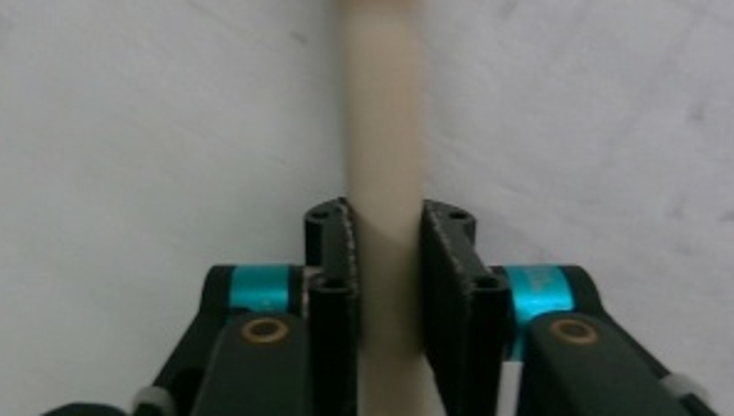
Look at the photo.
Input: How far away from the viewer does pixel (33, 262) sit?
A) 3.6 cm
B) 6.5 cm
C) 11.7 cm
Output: C)
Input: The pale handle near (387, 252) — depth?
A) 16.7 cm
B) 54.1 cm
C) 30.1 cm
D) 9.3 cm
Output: D)
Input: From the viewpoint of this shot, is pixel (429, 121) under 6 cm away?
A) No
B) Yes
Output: A)
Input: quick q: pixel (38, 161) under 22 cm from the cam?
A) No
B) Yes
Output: B)
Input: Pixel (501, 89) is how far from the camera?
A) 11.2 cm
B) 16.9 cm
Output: A)
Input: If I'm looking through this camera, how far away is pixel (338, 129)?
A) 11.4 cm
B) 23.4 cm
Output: A)
